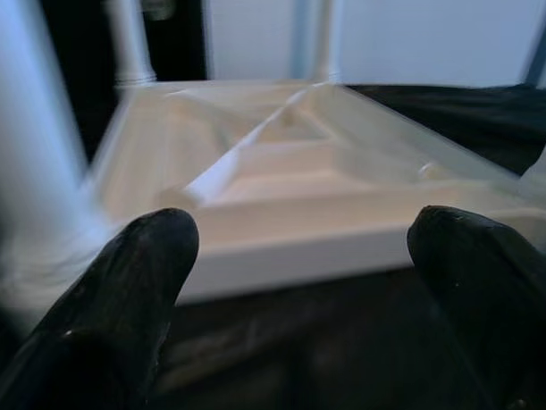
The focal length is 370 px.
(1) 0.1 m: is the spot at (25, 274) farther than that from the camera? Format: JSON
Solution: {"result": true}
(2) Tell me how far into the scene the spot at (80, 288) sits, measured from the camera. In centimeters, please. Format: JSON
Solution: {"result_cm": 6}
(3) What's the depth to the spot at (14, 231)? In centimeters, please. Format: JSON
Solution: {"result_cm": 16}
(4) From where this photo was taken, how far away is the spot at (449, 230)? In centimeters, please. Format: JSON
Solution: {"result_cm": 8}
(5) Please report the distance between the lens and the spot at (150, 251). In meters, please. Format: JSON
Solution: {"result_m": 0.07}
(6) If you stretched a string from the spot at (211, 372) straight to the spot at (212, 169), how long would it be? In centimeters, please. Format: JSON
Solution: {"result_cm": 18}
